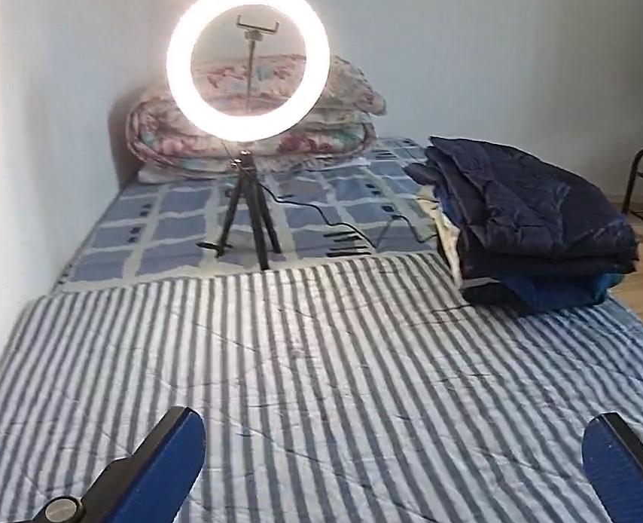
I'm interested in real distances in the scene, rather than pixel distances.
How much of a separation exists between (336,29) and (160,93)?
78.0 centimetres

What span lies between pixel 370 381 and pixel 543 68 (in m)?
1.875

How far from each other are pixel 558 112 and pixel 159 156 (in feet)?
5.721

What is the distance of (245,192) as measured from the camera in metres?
0.814

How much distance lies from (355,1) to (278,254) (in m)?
1.223

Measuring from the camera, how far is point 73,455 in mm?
446

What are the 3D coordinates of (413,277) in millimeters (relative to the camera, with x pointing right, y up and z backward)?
(156, -27, -781)

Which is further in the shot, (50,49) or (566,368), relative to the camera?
(50,49)

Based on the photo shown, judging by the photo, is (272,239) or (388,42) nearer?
(272,239)

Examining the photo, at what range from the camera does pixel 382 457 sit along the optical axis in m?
0.448

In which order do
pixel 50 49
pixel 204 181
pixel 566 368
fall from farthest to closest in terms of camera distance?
1. pixel 204 181
2. pixel 50 49
3. pixel 566 368

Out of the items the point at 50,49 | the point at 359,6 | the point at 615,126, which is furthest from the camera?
the point at 615,126

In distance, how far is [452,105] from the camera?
185.1 centimetres

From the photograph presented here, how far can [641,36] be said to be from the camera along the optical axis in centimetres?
173.3

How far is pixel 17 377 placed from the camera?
22.01 inches

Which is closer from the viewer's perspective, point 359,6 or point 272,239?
point 272,239

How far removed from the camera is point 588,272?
60.4cm

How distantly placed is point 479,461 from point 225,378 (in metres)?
0.324

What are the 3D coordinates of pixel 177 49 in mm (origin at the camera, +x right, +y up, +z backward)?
(-241, 340, -674)

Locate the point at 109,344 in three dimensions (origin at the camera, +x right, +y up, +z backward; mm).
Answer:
(-321, -118, -640)

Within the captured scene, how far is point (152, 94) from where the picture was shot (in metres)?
1.227

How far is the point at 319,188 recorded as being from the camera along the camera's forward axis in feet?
4.112

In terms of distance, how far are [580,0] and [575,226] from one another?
1765 millimetres
